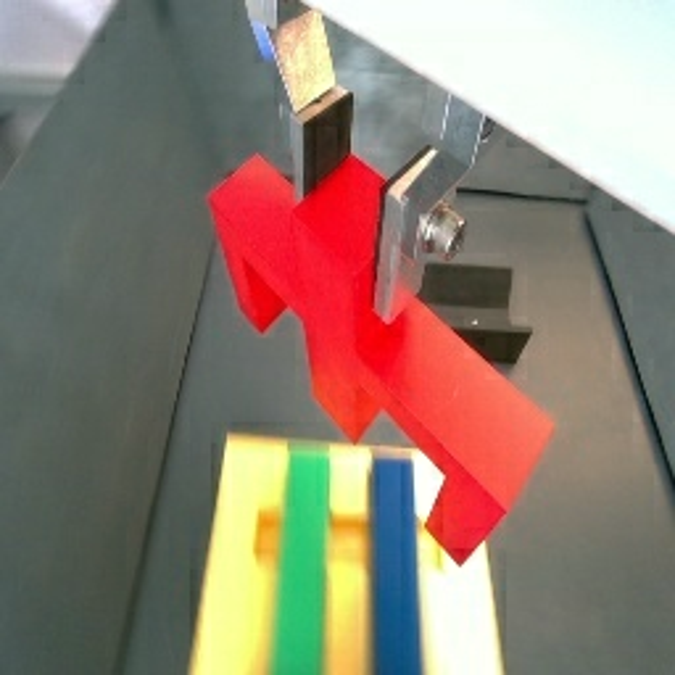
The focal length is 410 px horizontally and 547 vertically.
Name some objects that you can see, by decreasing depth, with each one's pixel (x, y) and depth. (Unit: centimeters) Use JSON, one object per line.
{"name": "black plastic bracket", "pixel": [473, 301], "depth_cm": 52.0}
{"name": "yellow block", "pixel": [460, 631], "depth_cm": 31.9}
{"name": "green bar", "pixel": [299, 620], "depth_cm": 29.6}
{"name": "blue bar", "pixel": [396, 649], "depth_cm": 29.0}

